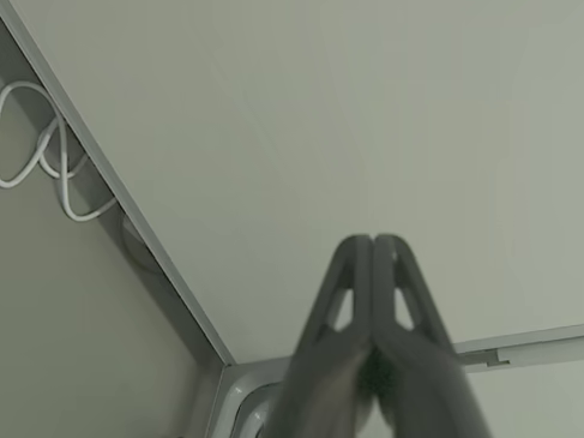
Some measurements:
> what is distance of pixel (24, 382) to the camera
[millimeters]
about 699mm
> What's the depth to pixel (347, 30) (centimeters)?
about 61.7cm
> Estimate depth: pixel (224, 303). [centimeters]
about 90.1cm
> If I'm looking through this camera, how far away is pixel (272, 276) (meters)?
about 0.850m
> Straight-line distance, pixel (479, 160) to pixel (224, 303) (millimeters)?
about 436mm
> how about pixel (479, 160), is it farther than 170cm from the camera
no
